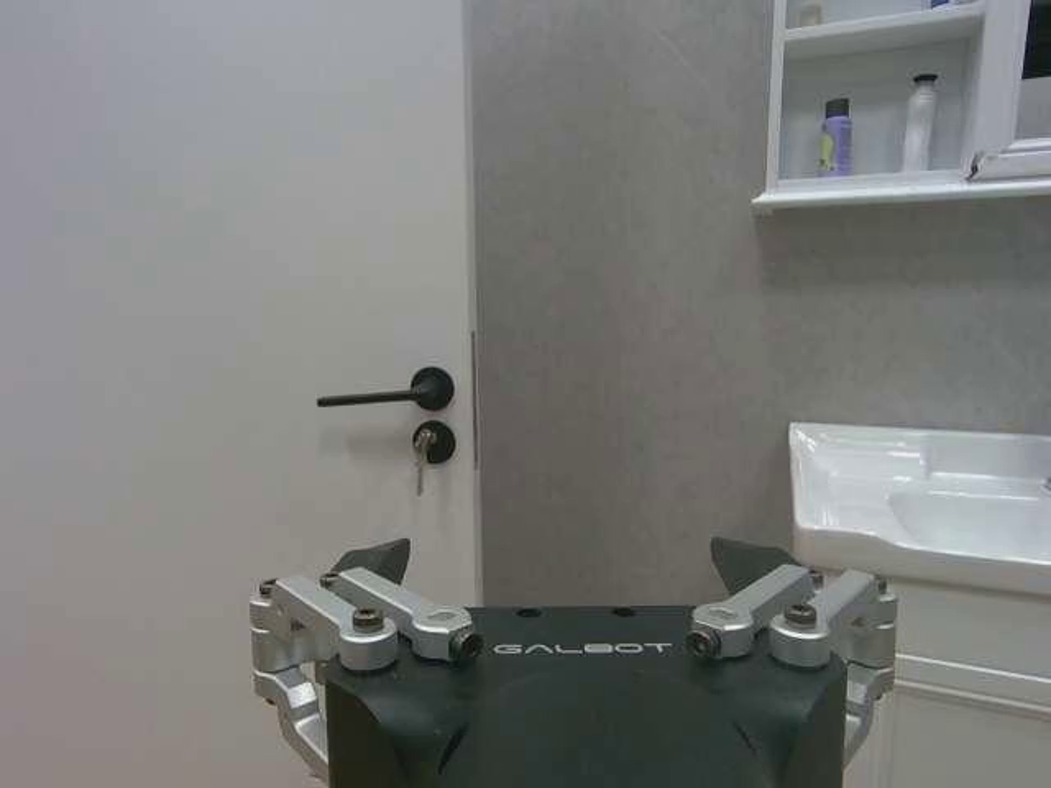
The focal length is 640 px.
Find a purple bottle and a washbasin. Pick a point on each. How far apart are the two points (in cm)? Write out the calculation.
Purple bottle: pixel (838, 130), depth ≈ 97.8 cm
Washbasin: pixel (922, 504), depth ≈ 95.4 cm
Offset in the image plane ≈ 58.4 cm
Depth offset = 97.8 - 95.4 = 2.4 cm
Total distance = √(offset in the image plane² + depth offset²) = √(58.4² + 2.4²) = 58.4 cm
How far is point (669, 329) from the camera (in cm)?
118.3
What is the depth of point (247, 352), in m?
0.659
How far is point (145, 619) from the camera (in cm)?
68.2
